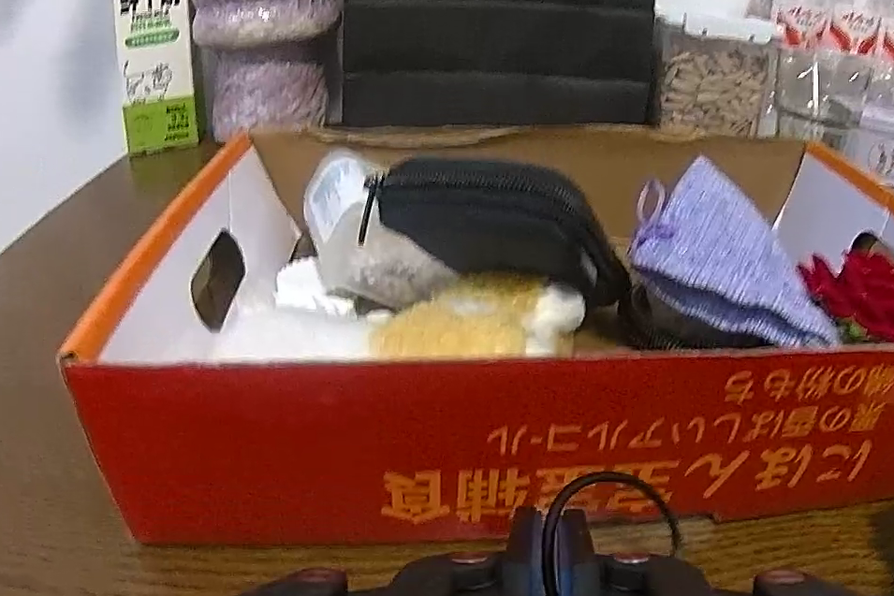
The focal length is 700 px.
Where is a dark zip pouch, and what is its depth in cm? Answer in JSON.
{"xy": [486, 214], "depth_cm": 22.6}
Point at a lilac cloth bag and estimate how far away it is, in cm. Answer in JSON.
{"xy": [704, 248], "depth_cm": 27.5}
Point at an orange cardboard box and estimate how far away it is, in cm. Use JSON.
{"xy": [428, 451], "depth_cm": 18.7}
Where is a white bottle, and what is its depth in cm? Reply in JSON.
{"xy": [849, 36], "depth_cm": 61.0}
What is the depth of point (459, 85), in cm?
55.9
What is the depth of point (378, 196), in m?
0.222
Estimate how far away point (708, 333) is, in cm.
28.4
